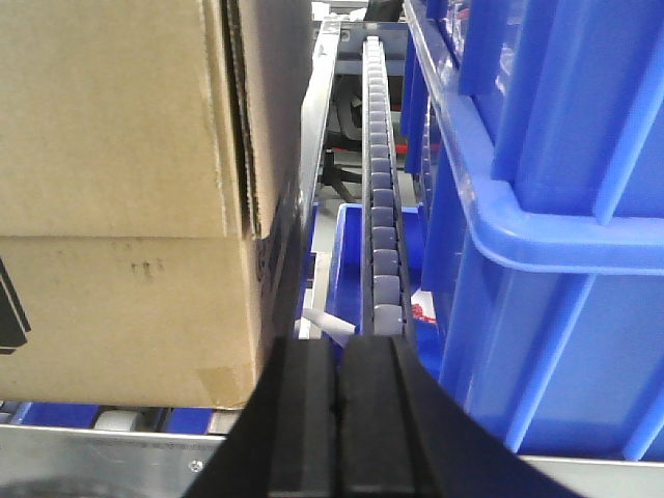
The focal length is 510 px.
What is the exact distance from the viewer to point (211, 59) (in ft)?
0.59

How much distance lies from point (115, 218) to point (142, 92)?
0.06 metres

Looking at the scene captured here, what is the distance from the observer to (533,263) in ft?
0.65

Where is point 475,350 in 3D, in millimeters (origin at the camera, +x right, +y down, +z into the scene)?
(73, 61, 264)

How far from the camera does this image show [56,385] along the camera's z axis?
0.29 meters

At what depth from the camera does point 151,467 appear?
0.996ft

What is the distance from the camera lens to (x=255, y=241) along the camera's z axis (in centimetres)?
25.4

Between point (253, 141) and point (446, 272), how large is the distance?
8.09 inches

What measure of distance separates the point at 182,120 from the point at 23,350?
0.17 meters

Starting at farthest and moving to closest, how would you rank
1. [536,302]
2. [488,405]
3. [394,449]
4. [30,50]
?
[488,405] > [536,302] > [30,50] > [394,449]

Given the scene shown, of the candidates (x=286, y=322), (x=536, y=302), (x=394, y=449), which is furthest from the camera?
(x=286, y=322)

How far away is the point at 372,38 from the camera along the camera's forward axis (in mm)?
1104

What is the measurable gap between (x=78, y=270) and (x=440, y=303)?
0.26 meters

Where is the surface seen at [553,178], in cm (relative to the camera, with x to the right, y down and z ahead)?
(8.5, -2.0, 20.1)

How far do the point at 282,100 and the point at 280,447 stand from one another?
0.23 metres

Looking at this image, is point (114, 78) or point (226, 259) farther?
point (226, 259)

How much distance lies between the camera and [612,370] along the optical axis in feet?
0.83

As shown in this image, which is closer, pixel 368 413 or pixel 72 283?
pixel 368 413

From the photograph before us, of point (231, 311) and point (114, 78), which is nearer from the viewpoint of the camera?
point (114, 78)

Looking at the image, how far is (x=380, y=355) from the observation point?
10.3 cm

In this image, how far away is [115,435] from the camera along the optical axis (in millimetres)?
295

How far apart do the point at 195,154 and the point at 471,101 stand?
0.18 m

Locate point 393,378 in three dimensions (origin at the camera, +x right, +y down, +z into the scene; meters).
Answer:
(0.011, 0.027, 0.095)
